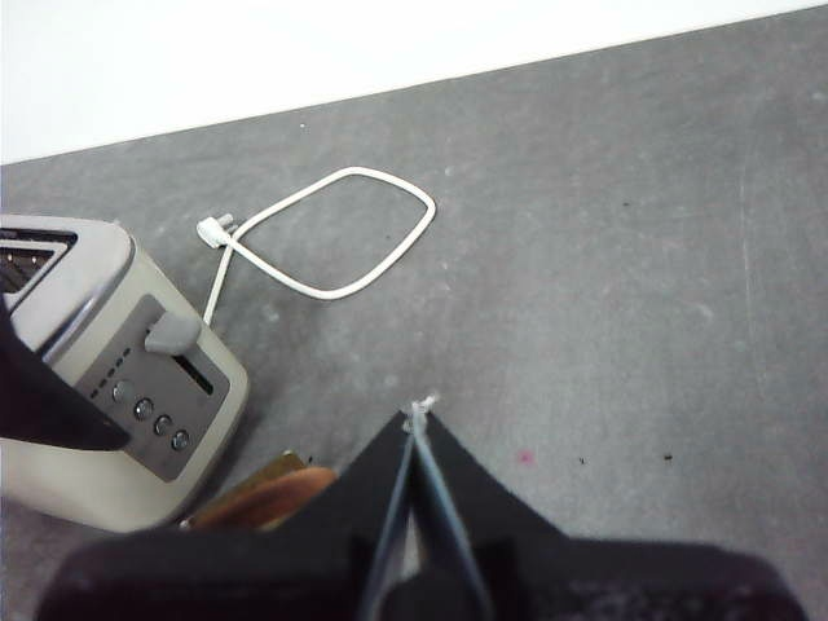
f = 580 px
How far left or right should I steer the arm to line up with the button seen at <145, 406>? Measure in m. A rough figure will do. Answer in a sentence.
The left/right displacement of the button seen at <145, 406> relative to the tool tip is 0.17 m to the left.
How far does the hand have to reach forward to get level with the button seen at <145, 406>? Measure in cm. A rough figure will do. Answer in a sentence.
To be level with the button seen at <145, 406>, the gripper must still advance 20 cm.
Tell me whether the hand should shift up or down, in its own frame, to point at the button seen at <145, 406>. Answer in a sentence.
In the gripper's frame, the vertical direction toward the button seen at <145, 406> is down.
